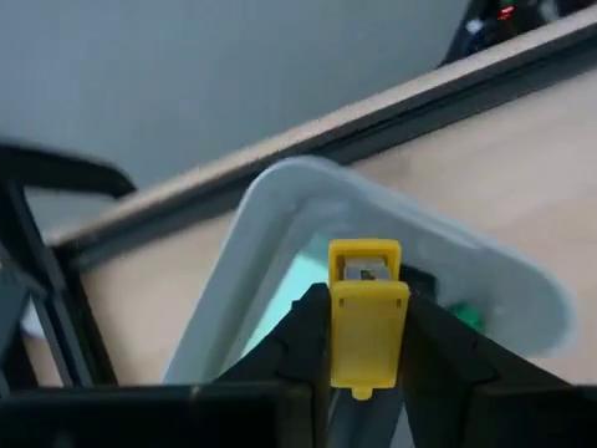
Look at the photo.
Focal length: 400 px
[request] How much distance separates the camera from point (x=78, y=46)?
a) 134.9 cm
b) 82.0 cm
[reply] b)
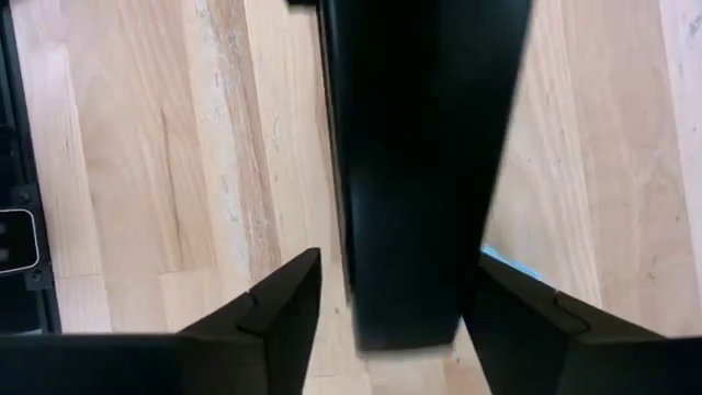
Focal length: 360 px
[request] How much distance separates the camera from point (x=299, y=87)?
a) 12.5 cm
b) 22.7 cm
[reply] b)
